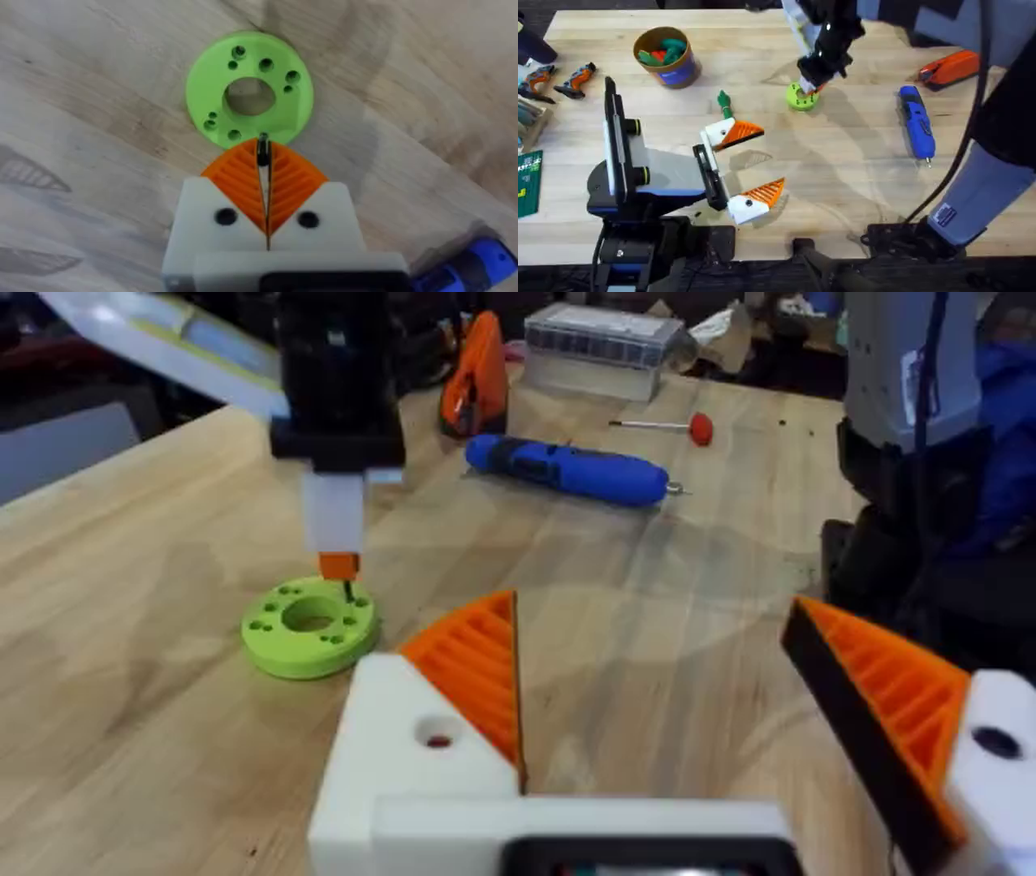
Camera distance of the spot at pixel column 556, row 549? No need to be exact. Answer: 52 centimeters
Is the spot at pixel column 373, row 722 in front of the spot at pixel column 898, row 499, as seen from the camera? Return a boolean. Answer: true
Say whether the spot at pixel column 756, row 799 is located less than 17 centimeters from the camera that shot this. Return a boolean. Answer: false
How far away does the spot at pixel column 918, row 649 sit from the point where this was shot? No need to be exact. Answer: 17 centimeters
